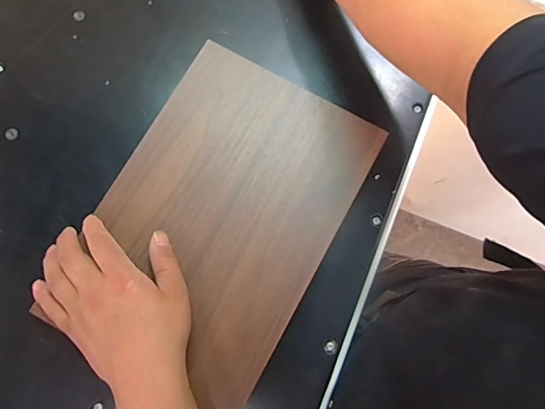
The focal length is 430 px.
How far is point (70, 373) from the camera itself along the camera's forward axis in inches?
14.81

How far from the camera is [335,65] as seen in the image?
1.435ft

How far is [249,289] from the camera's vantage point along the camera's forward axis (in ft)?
1.242

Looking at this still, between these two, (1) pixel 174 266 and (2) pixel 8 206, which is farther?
(2) pixel 8 206

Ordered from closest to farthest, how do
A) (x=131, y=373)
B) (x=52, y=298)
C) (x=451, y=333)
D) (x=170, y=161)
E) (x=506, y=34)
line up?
(x=506, y=34) → (x=451, y=333) → (x=131, y=373) → (x=52, y=298) → (x=170, y=161)

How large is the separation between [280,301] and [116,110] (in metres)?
0.248

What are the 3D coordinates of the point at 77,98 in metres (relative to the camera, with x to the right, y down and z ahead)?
(-0.195, -0.106, 0.431)

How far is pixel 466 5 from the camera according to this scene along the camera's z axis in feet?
0.819

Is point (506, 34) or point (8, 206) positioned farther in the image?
point (8, 206)

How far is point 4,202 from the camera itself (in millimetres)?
409

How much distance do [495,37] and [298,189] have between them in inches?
8.05

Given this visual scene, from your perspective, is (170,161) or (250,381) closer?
(250,381)

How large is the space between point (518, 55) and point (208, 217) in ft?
0.873

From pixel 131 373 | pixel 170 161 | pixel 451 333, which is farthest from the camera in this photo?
pixel 170 161

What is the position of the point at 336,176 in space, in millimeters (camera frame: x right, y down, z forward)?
(60, -26, 403)

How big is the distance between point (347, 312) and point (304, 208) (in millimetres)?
105

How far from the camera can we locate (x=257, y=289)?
1.244 feet

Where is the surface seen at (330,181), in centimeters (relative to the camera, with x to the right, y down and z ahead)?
(5.4, -2.2, 40.2)

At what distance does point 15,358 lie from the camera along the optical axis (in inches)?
14.95

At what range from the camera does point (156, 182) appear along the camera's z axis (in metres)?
0.398

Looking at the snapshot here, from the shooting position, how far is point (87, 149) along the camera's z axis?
42.5 cm

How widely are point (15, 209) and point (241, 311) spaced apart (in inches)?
9.29

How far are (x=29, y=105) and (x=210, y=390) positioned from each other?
0.326 metres
